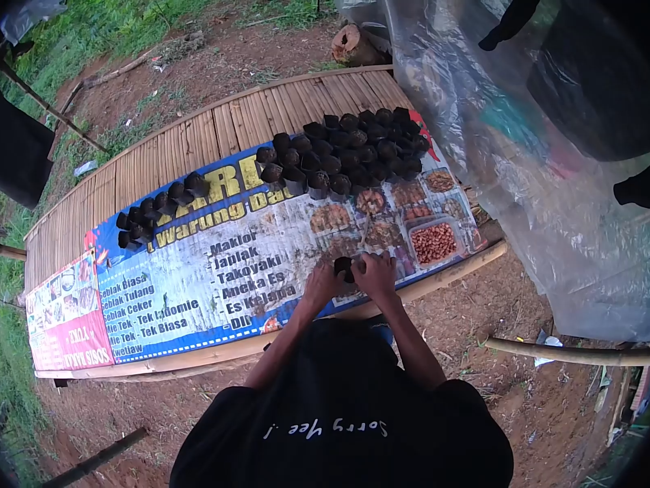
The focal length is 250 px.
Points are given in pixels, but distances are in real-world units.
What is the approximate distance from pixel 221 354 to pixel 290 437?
0.50m

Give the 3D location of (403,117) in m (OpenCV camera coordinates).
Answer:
(0.265, -0.418, 0.721)

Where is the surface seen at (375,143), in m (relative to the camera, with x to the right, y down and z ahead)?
(0.155, -0.302, 0.697)

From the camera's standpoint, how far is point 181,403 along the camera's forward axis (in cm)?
126.4

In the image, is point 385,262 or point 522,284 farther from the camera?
point 522,284

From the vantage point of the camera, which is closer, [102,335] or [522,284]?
[102,335]

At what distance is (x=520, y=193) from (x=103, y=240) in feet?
5.59

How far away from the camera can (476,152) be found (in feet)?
3.01

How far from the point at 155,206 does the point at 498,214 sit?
138.0cm

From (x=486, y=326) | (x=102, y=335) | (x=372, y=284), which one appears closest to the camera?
(x=372, y=284)

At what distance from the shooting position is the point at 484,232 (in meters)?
0.73

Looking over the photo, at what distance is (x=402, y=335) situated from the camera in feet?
1.53

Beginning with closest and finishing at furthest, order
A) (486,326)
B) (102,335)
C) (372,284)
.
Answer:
(372,284)
(102,335)
(486,326)

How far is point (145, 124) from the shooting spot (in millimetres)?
1921

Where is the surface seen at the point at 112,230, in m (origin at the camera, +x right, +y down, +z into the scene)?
(-0.795, -0.055, 0.685)

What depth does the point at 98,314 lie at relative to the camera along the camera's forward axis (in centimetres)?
62.5

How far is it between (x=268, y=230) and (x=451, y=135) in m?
0.87

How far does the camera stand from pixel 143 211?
0.65 meters

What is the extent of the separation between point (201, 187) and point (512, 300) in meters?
2.02

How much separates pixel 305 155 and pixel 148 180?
612 millimetres

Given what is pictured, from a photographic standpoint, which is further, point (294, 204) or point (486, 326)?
point (486, 326)

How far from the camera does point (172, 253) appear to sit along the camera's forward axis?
2.228 feet

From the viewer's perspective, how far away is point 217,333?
0.64 m
